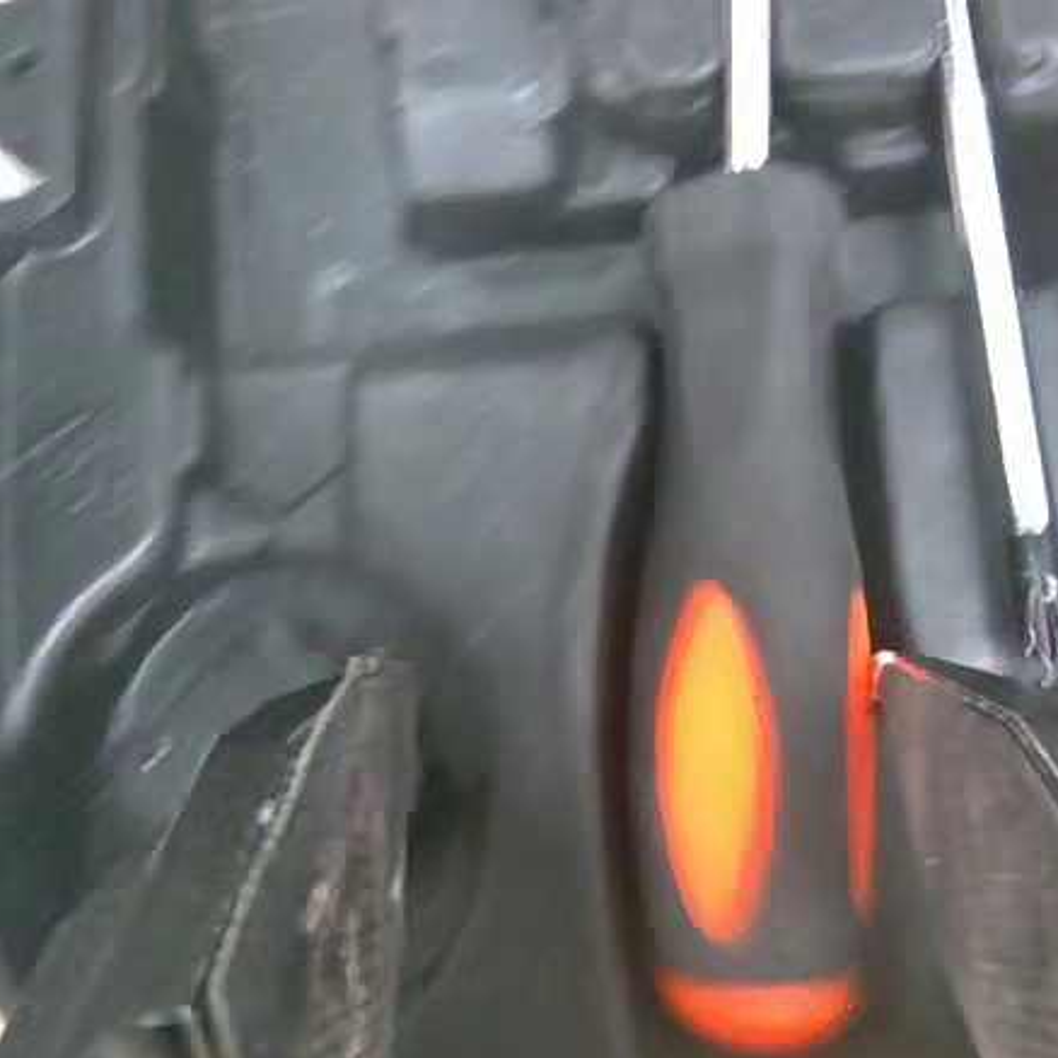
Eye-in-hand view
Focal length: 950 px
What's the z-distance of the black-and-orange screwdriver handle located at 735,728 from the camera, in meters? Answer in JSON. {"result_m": 0.088}
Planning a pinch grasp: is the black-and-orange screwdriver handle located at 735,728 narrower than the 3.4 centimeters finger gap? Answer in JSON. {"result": true}
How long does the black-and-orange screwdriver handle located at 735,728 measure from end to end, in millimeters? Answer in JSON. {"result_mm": 86}
